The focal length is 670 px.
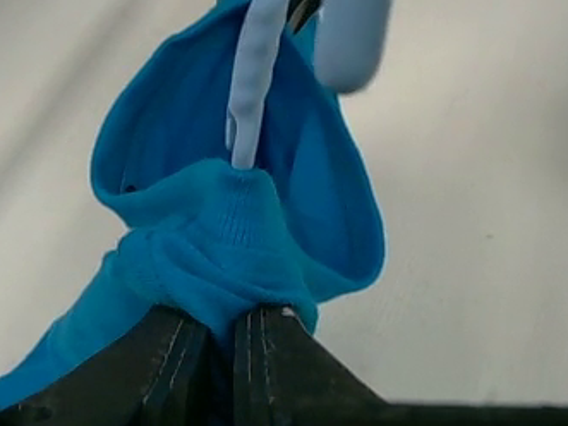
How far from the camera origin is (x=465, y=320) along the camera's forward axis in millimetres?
464

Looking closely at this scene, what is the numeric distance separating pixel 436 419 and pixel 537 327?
462 millimetres

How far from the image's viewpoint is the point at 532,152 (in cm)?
53.7

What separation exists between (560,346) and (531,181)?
0.432ft

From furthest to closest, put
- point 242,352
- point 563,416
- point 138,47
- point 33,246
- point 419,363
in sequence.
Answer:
point 138,47
point 33,246
point 419,363
point 242,352
point 563,416

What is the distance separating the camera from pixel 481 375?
0.444 m

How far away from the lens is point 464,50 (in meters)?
0.592

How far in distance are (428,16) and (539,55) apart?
103 mm

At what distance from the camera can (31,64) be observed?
0.587m

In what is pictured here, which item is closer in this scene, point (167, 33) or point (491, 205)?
point (491, 205)

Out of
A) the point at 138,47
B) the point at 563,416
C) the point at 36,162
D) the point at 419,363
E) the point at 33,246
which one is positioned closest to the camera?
the point at 563,416

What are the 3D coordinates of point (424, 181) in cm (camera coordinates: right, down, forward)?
(10.8, -2.4, 52.2)

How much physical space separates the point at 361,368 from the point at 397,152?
0.180 metres

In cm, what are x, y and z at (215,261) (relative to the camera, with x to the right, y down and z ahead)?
(-1.2, 0.9, 11.7)

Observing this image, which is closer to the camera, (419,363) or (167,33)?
(419,363)

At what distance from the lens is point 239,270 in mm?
117

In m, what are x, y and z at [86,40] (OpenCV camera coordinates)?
(-0.180, -0.157, 0.602)

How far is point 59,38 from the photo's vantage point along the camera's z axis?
60.3cm

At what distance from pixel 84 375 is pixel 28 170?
18.87 inches

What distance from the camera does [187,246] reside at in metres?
0.117

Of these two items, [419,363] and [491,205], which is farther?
[491,205]

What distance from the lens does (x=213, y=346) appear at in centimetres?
10.9

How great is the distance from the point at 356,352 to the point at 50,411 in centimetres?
39.3
